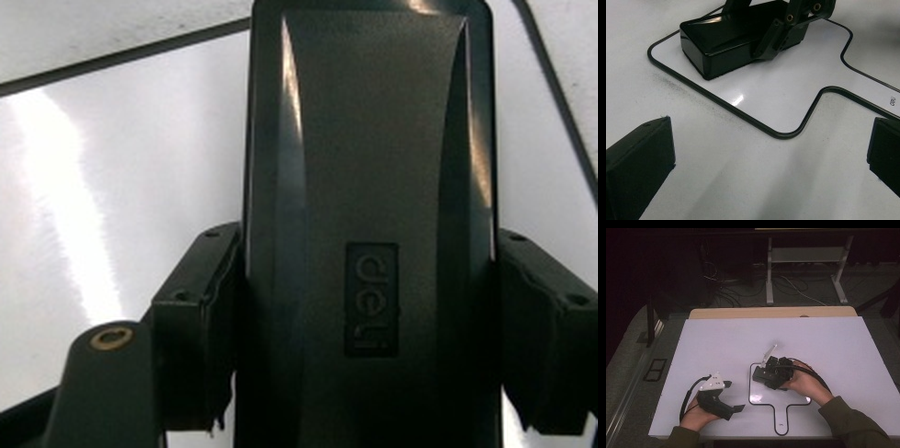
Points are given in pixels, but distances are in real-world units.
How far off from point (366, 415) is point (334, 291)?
20mm

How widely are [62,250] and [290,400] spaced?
0.071 meters

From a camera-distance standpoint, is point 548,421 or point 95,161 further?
point 95,161

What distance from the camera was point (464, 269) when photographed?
0.244 feet

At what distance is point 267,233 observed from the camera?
0.076m

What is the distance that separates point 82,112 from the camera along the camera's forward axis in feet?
0.376

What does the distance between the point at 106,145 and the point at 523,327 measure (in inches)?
3.94

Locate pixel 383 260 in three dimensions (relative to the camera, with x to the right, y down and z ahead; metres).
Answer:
(0.014, 0.006, 0.074)

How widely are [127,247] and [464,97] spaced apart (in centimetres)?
8.3

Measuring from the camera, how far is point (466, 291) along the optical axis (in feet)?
0.243

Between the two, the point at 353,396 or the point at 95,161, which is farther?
the point at 95,161

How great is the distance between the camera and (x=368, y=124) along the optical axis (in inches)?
3.02

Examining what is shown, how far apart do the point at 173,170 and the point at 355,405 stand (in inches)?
2.83

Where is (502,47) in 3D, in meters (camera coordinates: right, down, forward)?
(0.056, -0.049, 0.122)

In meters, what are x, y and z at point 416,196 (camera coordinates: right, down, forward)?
(0.020, -0.005, 0.076)

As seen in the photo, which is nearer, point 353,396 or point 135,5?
point 353,396

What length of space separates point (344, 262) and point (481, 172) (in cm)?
2.8

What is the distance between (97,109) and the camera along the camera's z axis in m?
0.115

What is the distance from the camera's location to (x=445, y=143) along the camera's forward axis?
7.6 centimetres

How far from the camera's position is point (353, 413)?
72 millimetres

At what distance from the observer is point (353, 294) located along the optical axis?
0.241 feet
